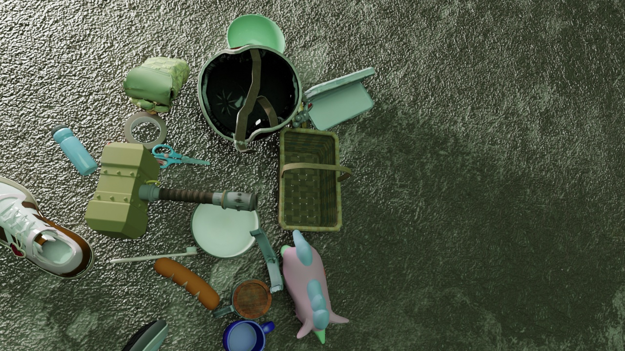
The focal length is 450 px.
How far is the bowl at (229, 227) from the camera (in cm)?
101.5
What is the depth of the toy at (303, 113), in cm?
108.5
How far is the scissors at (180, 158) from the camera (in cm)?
105.1
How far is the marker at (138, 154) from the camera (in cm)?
103.5
